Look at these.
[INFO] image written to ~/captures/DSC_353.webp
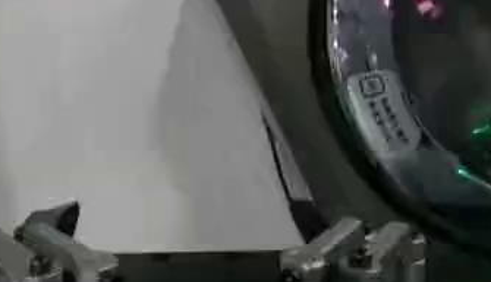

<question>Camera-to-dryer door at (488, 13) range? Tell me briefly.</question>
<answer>About 0.632 metres.</answer>
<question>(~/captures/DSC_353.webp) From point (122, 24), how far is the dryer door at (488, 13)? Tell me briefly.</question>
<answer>Around 1.054 metres, point to point.</answer>
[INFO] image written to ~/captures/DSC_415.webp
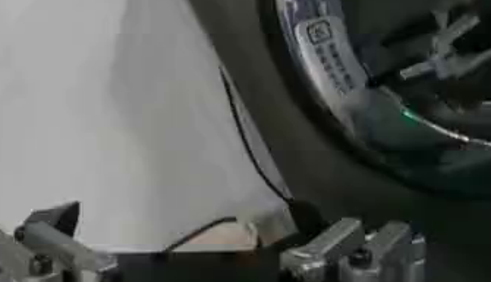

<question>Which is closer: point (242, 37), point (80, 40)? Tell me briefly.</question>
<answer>Point (242, 37), I think.</answer>
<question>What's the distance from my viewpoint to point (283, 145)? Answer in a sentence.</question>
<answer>It's roughly 0.661 metres from the lens.</answer>
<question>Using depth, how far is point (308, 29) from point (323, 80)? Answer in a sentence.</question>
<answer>I'd say 0.059 metres.</answer>
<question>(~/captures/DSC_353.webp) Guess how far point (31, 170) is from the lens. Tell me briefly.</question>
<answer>1.466 metres.</answer>
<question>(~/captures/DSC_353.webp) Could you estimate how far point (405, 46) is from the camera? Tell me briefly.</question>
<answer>Roughly 0.601 metres.</answer>
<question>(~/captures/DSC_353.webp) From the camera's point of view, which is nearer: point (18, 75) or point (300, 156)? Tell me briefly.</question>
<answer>Going with point (300, 156).</answer>
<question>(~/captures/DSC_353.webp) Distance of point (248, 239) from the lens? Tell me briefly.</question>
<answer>1.516 metres or so.</answer>
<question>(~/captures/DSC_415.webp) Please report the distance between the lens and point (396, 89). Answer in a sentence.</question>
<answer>That's 0.595 metres.</answer>
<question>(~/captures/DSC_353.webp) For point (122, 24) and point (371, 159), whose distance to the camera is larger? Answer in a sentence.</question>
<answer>I think point (122, 24).</answer>
